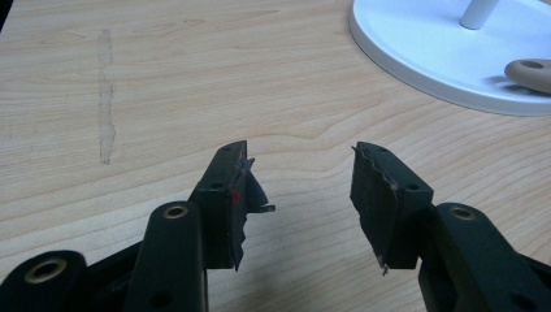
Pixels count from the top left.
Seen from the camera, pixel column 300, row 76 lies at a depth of 21.4 cm.
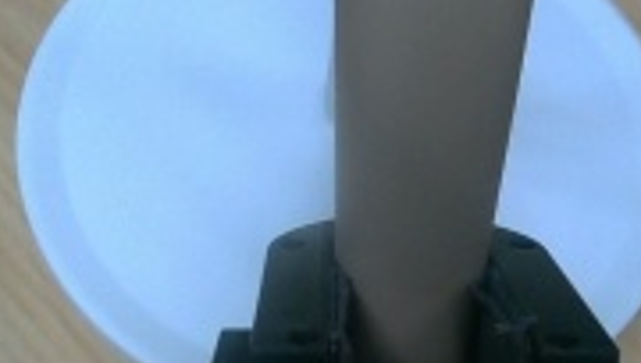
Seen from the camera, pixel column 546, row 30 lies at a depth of 27.5 cm.
